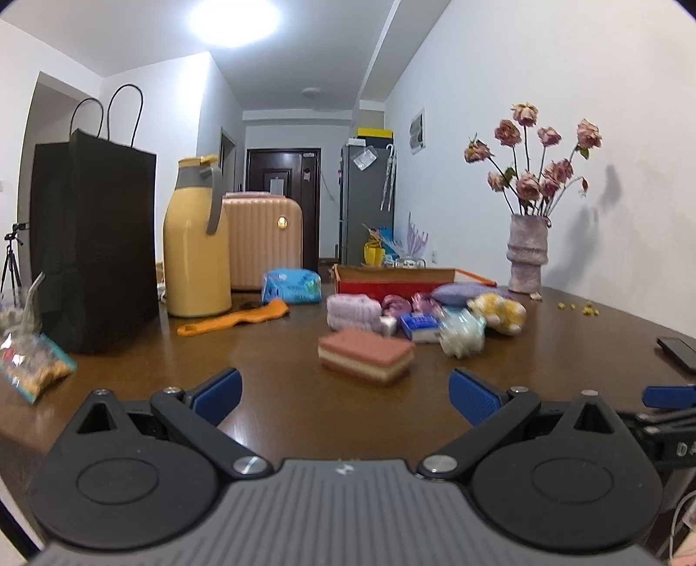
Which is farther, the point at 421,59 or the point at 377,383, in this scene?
the point at 421,59

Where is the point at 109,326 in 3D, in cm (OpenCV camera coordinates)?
(-36.7, 5.5, 40.2)

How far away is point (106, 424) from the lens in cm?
7.2

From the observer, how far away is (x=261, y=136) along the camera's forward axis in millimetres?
4555

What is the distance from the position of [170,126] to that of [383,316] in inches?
120.26

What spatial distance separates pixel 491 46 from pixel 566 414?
1812 mm

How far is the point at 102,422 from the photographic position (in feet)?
0.231

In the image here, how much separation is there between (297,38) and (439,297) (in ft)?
9.938

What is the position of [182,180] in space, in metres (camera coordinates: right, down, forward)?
(-0.316, -0.212, 0.544)

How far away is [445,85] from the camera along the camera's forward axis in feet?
5.959

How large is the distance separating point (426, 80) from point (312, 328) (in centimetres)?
245.6

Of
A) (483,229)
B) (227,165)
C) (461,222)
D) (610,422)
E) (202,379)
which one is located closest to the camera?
(610,422)

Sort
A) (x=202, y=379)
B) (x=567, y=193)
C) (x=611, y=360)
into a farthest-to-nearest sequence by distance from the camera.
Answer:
1. (x=567, y=193)
2. (x=611, y=360)
3. (x=202, y=379)

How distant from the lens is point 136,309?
19.56 inches

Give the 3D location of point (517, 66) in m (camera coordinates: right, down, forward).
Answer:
(0.749, -0.985, 1.024)

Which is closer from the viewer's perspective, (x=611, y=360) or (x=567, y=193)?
(x=611, y=360)

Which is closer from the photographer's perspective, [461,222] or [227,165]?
[461,222]

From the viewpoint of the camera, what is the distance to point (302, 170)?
15.676ft

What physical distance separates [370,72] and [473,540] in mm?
3622

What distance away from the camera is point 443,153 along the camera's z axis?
1.997 metres

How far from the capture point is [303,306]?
0.681 m

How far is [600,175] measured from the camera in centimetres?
72.2

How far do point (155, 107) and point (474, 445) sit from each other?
139.69 inches
